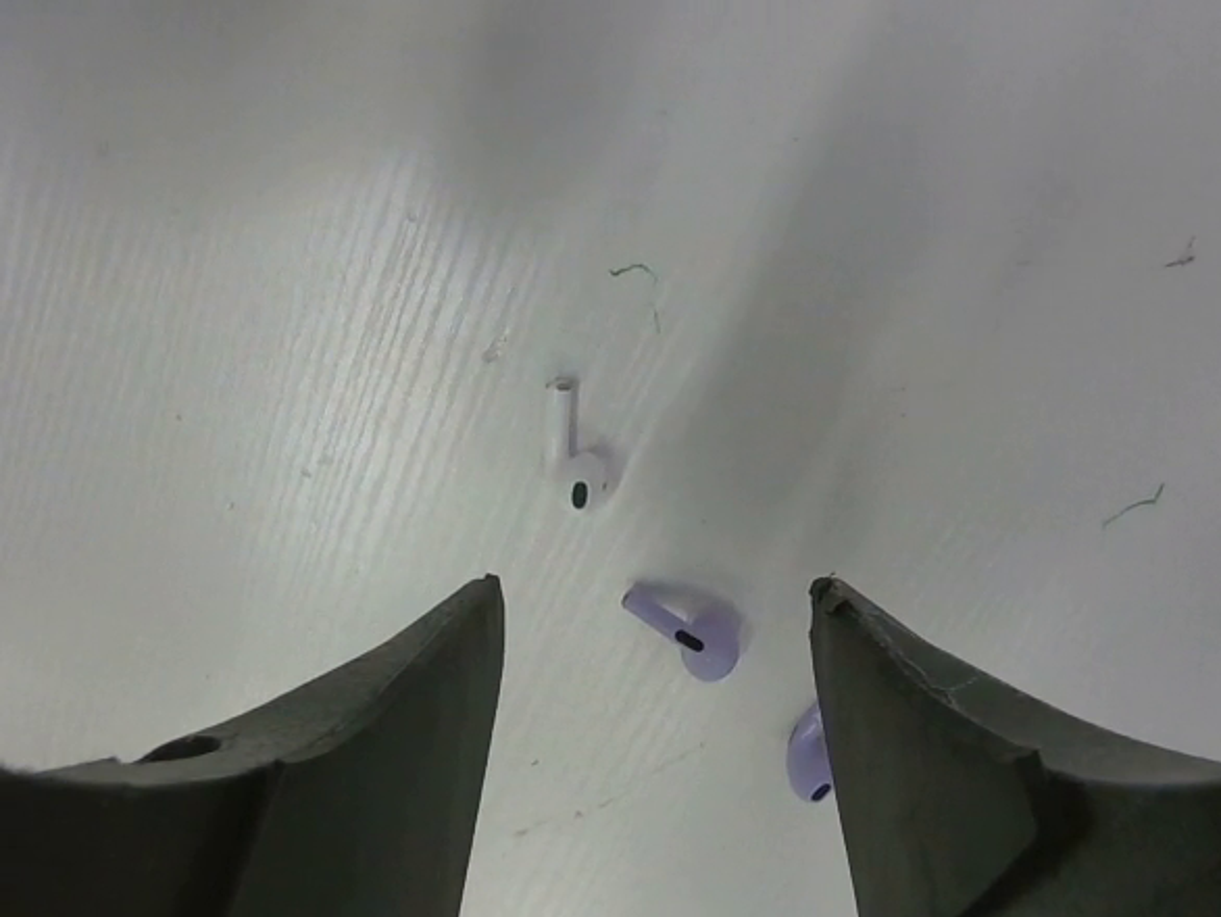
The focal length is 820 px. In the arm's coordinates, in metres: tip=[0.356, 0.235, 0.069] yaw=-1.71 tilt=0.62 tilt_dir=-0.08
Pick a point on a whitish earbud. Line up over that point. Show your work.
Whitish earbud: at (580, 474)
Where the gripper would land: (666, 507)
Gap right in the image ≈ -0.021 m
Gap up in the image ≈ 0.008 m
Image right, in the arm's axes = (cos(yaw), sin(yaw)) = (cos(-1.71), sin(-1.71)) = (-0.139, -0.990)
Image up, in the arm's axes = (-sin(yaw), cos(yaw)) = (0.990, -0.139)
Move = gap right * image right + gap up * image up = -0.021 * (-0.139, -0.990) + 0.008 * (0.990, -0.139) = (0.011, 0.020) m
Target = tip + move = (0.356, 0.235) + (0.011, 0.020) = (0.367, 0.255) m
Distance to move = sqrt(0.011^2 + 0.020^2) = 0.023 m
Lined up already (within 0.02 m)? 0.023 >= 0.02, so no
